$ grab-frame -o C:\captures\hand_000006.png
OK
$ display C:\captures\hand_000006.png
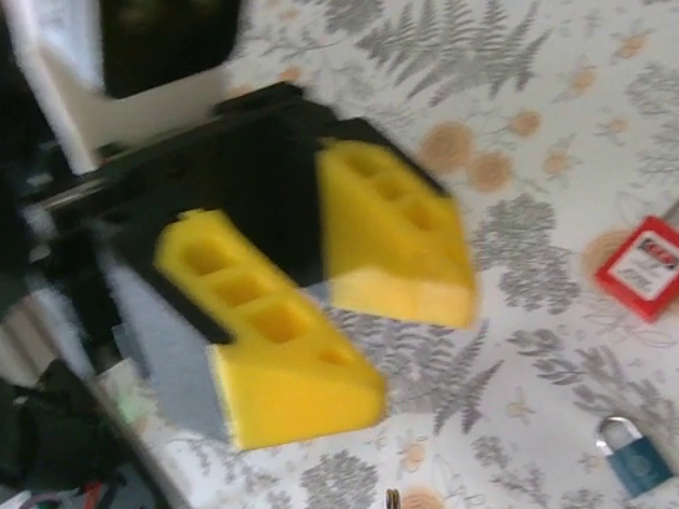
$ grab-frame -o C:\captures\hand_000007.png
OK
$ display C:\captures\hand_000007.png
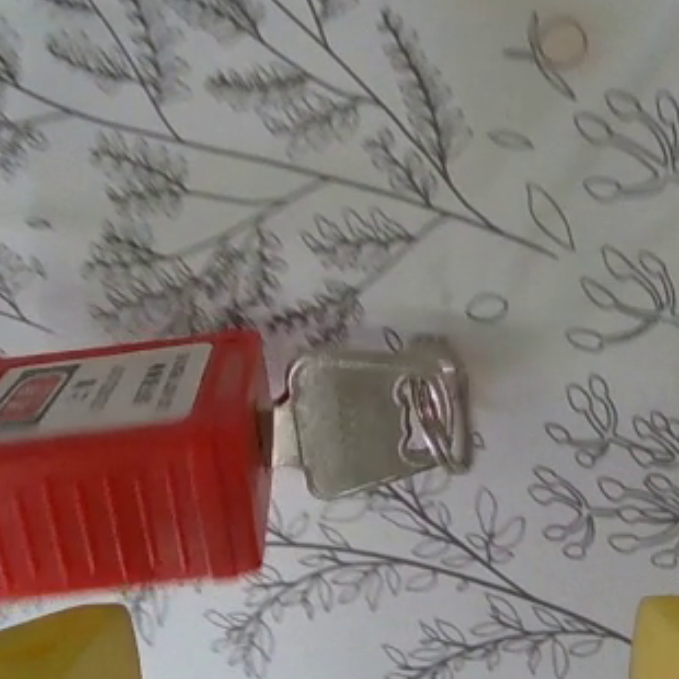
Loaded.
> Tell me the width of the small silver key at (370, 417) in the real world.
2.2 cm
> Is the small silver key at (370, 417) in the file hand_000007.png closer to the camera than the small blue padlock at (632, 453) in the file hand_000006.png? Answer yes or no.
Yes
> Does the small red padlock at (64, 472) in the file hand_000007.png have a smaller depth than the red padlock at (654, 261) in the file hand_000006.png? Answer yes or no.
Yes
